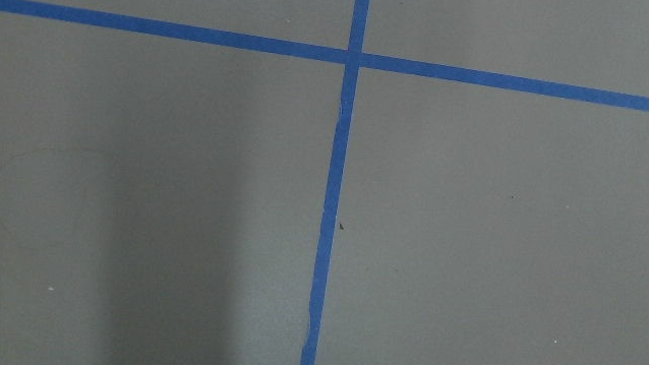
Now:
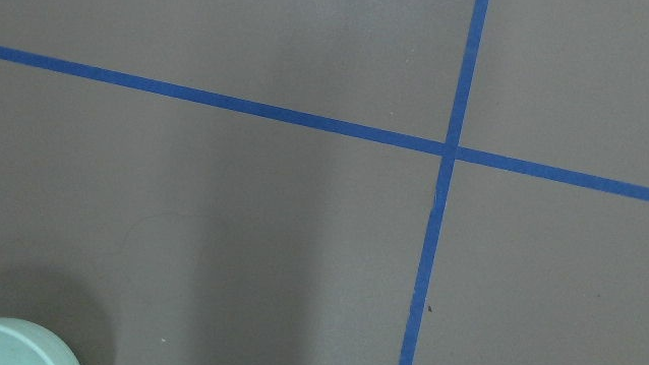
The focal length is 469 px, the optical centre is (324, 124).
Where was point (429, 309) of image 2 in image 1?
[341, 227]
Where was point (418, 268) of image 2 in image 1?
[326, 186]
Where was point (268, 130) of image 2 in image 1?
[150, 48]
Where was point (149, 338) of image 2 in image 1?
[34, 288]
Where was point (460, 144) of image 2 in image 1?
[363, 51]
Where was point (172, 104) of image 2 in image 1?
[35, 24]
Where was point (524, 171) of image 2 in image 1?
[431, 74]
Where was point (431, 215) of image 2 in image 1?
[337, 128]
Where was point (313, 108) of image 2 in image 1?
[200, 20]
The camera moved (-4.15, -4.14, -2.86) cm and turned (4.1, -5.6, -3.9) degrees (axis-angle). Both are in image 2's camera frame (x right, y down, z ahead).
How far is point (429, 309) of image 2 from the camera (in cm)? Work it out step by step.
Match in image 1: (341, 227)
Lens distortion: small
With the camera's turn undone = (341, 227) rotated by (-4.1, 5.6, 3.9) degrees = (380, 266)
Parallax in x = 380 - 429 = -49 px
Pixels from centre = 380 - 324 = 56 px
Depth = (focal length × move right - pixels from centre × move ahead) / parallax = (469 × (-4.15) - 56 × (-2.86)) / (-49) = (-1946.35 - (-160.16)) / (-49) = -1786.19 / (-49) = 36.5 cm
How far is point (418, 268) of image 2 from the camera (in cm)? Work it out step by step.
Match in image 1: (326, 186)
Lens distortion: small
With the camera's turn undone = (326, 186) rotated by (-4.1, 5.6, 3.9) degrees = (367, 222)
Parallax in x = 367 - 418 = -51 px
Pixels from centre = 367 - 324 = 43 px
Depth = (focal length × move right - pixels from centre × move ahead) / parallax = (469 × (-4.15) - 43 × (-2.86)) / (-51) = (-1946.35 - (-122.98)) / (-51) = -1823.37 / (-51) = 35.8 cm
